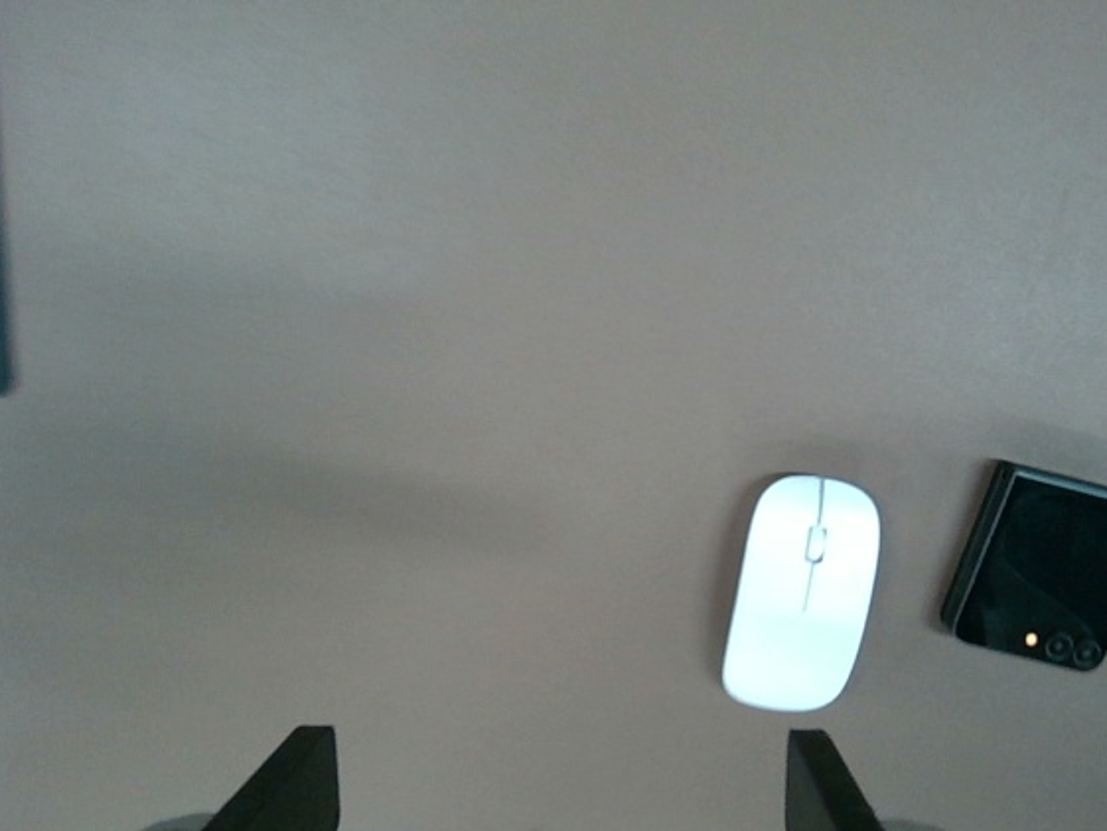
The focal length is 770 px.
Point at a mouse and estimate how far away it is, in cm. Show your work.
Pixel: (811, 547)
Edge pixels: (739, 582), (869, 607)
Span in pixels = √((869 - 739)² + (607 - 582)²) = 132 px
True span ≈ 5.7 cm
Distance from the camera = focal length · true span / span in pixels = 770 · 5.7 / 132 = 33.2 cm
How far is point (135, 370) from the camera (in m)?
0.341
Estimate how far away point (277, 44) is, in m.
0.306
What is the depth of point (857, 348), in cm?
32.6
